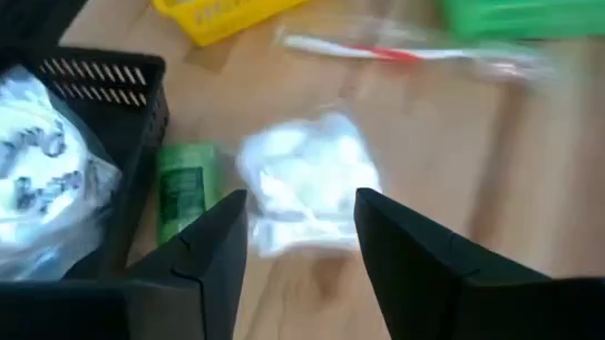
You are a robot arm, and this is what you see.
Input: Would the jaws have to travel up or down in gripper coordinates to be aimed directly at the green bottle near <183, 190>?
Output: Go down.
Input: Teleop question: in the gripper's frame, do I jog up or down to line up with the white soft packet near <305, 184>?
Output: Move the gripper down.
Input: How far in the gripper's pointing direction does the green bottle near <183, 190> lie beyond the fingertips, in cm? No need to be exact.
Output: 8 cm ahead.
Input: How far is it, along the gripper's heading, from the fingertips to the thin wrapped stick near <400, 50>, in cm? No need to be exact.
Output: It's 15 cm.
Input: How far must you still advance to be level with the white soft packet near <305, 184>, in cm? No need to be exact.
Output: 8 cm or so.
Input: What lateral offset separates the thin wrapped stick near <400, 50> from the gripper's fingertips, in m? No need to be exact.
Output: About 0.08 m to the right.
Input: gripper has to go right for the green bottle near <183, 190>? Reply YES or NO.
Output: NO
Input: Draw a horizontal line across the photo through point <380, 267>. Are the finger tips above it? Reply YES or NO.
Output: YES.
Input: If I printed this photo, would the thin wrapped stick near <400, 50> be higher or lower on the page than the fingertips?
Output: In the photo, the thin wrapped stick near <400, 50> appears higher than the fingertips.
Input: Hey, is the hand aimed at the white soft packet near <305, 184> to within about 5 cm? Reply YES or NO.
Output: YES
